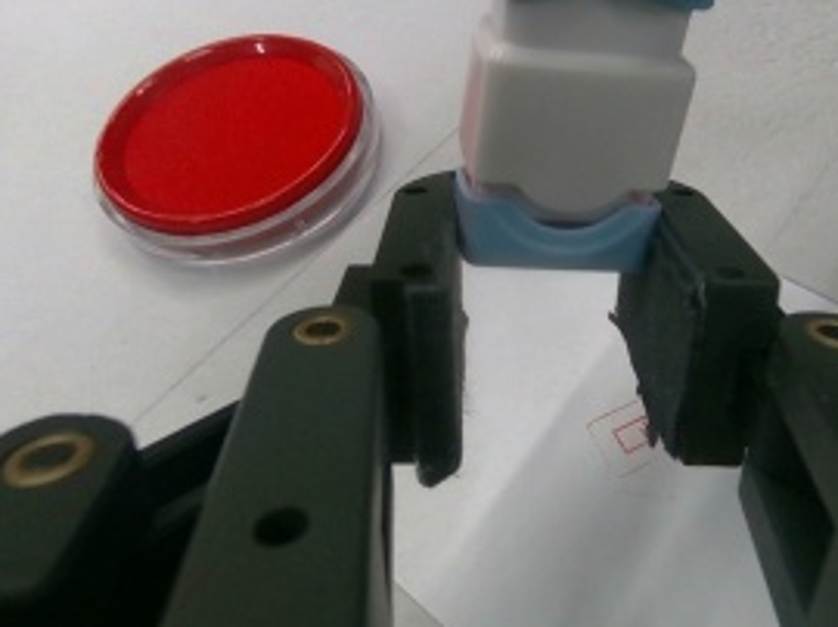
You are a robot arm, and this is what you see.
Need depth of the round red shallow dish from the camera.
Approximately 18.6cm.
For my lab report, what is the width of the round red shallow dish?
The round red shallow dish: about 7.7cm.
